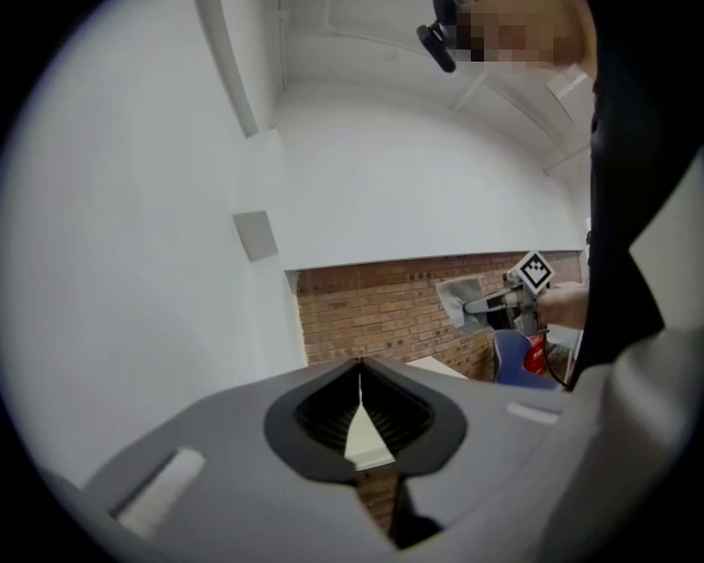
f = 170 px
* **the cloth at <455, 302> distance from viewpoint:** 34.3cm
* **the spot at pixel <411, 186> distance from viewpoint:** 93.0cm
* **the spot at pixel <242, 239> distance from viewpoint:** 62.5cm
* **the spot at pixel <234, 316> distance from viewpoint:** 53.2cm
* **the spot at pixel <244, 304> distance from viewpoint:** 62.2cm
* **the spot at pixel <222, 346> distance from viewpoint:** 42.9cm
